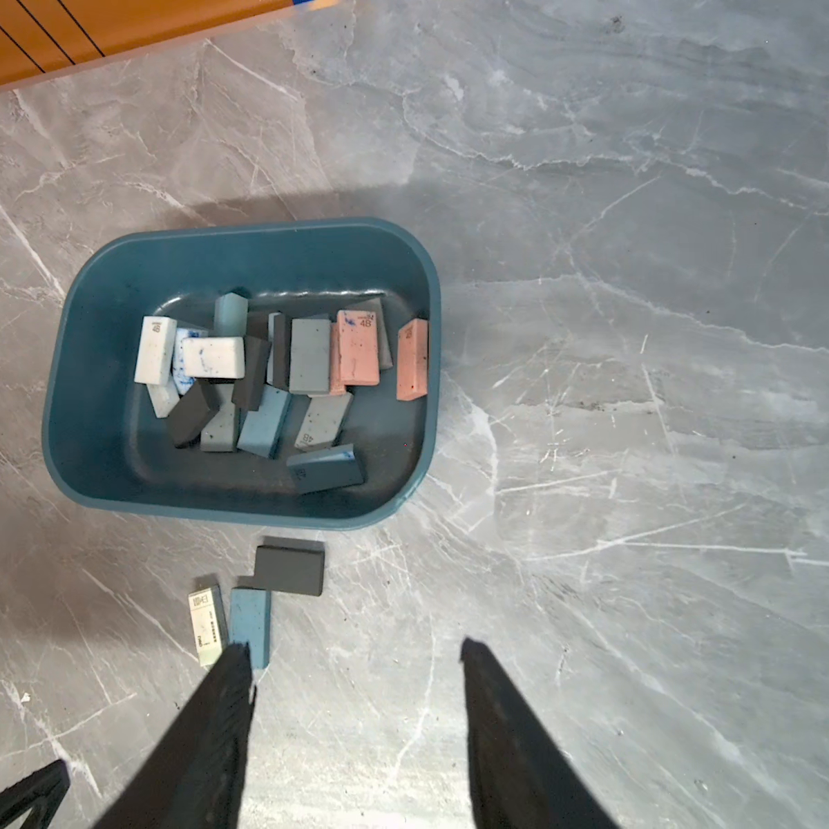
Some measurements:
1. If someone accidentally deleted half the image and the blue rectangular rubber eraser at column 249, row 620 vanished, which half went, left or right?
left
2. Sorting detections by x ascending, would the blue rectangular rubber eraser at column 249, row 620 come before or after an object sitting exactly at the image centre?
before
